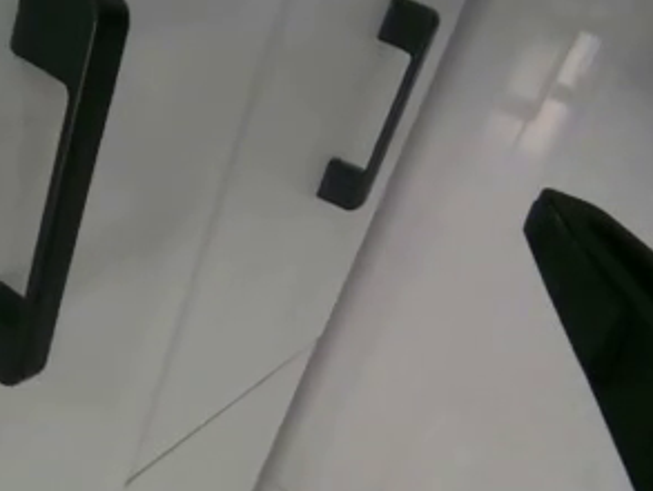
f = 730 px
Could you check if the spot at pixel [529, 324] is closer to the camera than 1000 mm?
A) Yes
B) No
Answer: A
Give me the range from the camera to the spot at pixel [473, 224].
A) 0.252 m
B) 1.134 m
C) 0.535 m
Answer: C
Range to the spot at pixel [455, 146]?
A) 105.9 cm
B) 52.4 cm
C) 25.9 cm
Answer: B
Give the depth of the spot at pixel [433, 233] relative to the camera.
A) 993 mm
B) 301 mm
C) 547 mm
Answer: C
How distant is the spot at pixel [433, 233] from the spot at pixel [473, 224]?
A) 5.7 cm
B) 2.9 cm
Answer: B
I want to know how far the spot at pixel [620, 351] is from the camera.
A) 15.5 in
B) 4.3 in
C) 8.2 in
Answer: B
